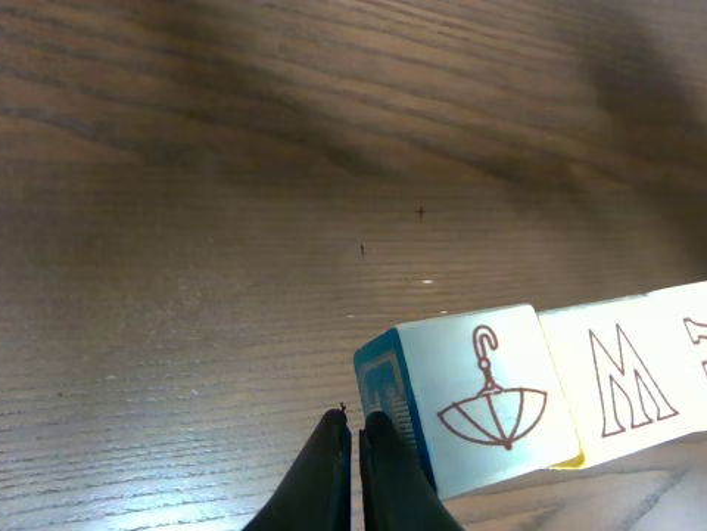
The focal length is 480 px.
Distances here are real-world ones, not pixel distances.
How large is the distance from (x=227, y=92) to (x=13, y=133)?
0.271ft

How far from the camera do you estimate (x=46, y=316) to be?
176mm

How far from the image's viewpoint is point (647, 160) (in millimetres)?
317

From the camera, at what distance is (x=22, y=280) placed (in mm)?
174

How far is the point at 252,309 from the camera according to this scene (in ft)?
0.673

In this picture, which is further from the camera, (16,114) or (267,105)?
(267,105)

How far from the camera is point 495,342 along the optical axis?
0.093 meters

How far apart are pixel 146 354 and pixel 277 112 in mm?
118

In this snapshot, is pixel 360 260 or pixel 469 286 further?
pixel 469 286

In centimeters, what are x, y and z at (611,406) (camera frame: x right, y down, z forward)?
(5.3, 2.9, 9.7)

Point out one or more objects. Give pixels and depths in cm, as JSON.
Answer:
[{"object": "umbrella block", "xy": [488, 398], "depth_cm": 8.8}]

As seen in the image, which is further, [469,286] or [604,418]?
[469,286]

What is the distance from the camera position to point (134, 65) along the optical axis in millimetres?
196

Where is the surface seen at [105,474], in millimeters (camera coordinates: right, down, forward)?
(-93, 78, 178)

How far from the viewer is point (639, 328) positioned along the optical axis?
0.350 ft

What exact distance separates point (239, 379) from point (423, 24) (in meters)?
0.203

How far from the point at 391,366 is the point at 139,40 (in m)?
0.181

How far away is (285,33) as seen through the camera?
0.223 meters
